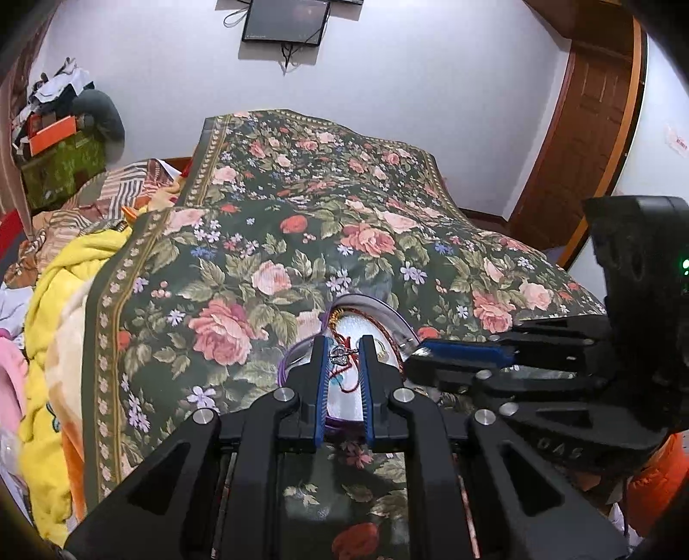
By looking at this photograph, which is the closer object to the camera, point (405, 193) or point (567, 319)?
point (567, 319)

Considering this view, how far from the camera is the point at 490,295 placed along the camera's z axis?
0.273 meters

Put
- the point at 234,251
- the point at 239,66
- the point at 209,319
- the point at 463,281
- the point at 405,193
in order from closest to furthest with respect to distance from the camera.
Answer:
the point at 209,319 < the point at 234,251 < the point at 463,281 < the point at 405,193 < the point at 239,66

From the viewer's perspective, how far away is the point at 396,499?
111 millimetres

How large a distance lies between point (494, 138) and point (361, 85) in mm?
1090

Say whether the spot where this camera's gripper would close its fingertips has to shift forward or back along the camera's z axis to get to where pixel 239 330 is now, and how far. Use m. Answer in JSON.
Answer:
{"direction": "forward", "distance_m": 0.046}

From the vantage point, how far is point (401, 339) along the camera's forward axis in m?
0.191

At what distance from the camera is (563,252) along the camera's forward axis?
1.021m

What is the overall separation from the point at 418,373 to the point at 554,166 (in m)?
2.245

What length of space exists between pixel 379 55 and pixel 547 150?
4.952ft

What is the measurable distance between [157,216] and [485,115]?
6.488ft

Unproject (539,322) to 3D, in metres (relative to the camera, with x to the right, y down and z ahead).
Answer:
(0.130, 0.030, 0.141)

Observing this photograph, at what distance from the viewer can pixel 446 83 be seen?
122.6 cm

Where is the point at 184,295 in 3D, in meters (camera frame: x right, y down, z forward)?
(-0.131, 0.014, 0.185)

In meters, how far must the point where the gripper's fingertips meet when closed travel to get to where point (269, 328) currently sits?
0.078

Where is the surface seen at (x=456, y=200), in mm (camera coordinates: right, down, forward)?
(878, -610, 1906)

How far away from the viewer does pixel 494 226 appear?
6.726ft

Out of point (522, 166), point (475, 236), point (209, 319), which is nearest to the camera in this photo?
point (209, 319)

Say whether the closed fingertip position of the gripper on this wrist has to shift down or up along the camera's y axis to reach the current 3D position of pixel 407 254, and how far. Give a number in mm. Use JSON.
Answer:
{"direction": "up", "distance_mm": 58}

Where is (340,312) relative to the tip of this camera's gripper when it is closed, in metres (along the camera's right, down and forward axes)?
(-0.003, -0.009, 0.063)

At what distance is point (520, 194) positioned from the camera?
1863 mm

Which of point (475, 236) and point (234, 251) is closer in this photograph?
point (234, 251)

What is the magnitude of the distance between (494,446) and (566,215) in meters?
2.120

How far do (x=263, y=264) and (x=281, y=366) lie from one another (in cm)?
11.2

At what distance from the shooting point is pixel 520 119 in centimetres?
144.7

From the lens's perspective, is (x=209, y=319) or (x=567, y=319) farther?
(x=209, y=319)

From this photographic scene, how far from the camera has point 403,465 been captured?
0.134 meters
